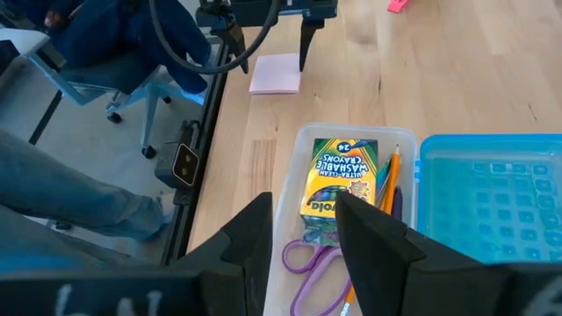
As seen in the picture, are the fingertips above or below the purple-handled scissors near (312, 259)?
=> In the picture, the fingertips are above the purple-handled scissors near (312, 259).
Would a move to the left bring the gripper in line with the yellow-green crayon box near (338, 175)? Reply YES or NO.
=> NO
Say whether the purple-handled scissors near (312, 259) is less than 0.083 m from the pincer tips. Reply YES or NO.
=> NO
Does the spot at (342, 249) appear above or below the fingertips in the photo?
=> The spot at (342, 249) appears below the fingertips in the photo.
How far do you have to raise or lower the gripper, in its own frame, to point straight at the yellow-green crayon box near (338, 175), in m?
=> For the arm to point straight at the yellow-green crayon box near (338, 175), its up/down shift in the tool frame is 0.066 m down.
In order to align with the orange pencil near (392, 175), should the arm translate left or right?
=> For alignment with the orange pencil near (392, 175), the direction of travel is right.
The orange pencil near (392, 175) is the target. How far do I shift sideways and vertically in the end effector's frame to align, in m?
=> To center the orange pencil near (392, 175) on the tool axis, the gripper moves 0.113 m right and 0.070 m down.
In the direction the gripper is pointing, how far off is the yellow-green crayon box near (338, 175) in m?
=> The axial distance from the jaws to the yellow-green crayon box near (338, 175) is 0.174 m.
